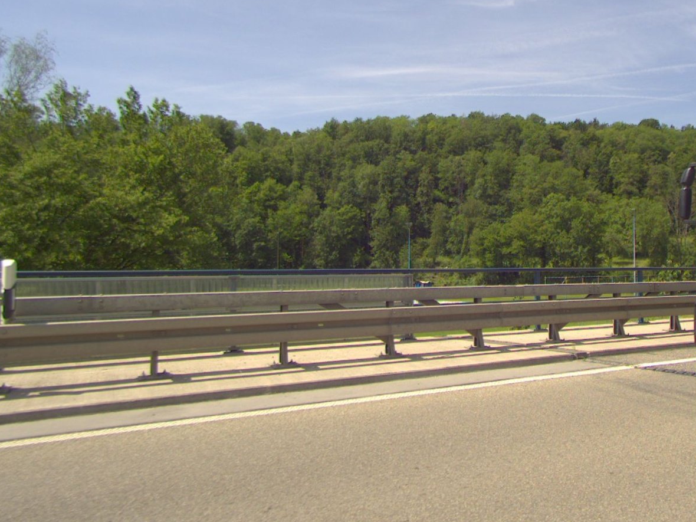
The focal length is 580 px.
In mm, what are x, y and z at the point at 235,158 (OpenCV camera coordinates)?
(-4997, -4487, 27298)

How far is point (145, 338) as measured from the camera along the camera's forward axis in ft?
19.7

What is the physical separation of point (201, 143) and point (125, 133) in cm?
290

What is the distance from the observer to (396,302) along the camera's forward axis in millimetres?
7003

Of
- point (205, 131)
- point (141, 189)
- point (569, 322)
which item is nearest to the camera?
point (569, 322)

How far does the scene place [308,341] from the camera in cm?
795

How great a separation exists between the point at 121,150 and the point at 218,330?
1793 cm

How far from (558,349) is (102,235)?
20.9 m

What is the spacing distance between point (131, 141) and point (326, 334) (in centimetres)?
1877

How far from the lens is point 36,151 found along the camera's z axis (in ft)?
70.0

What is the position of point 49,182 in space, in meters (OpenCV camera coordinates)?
(-10.93, -2.84, 23.43)

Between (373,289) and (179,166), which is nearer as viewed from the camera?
(373,289)

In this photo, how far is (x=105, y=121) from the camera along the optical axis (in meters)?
23.9

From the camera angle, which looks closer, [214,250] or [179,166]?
[179,166]

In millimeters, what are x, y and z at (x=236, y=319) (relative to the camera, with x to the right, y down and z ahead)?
(-1129, 586, 6329)

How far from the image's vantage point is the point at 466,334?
850cm

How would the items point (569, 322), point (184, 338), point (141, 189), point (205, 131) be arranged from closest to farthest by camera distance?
point (184, 338) < point (569, 322) < point (141, 189) < point (205, 131)

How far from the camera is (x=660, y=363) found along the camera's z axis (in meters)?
6.76

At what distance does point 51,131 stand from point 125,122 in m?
2.58

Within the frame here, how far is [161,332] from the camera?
6122mm

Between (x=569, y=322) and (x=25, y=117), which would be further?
(x=25, y=117)

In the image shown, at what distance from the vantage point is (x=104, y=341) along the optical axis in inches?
232

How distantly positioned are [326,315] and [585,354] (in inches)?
136
